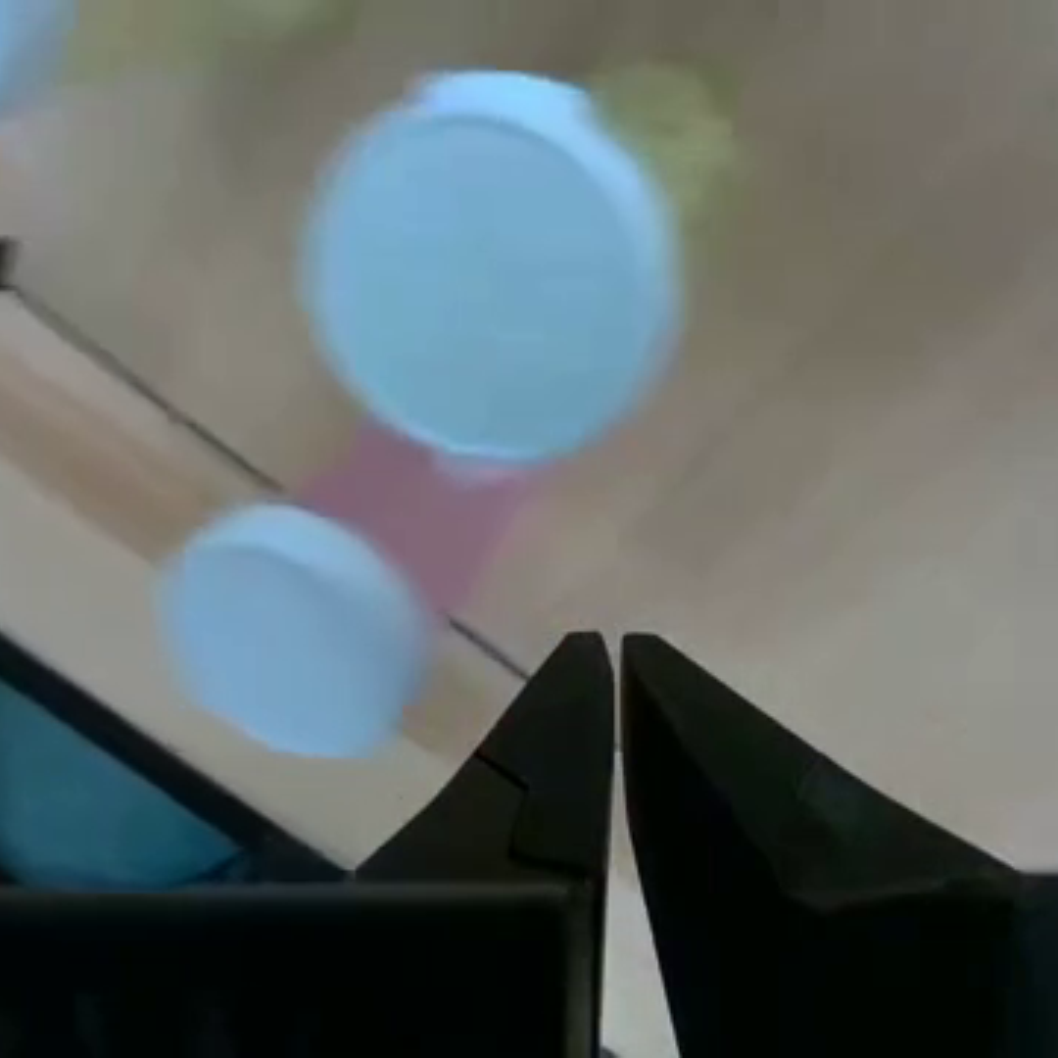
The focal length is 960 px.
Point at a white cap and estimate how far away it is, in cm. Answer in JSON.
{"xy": [495, 245], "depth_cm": 6.6}
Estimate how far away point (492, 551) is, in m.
0.156
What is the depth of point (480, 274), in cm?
6.8
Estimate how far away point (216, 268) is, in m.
0.145
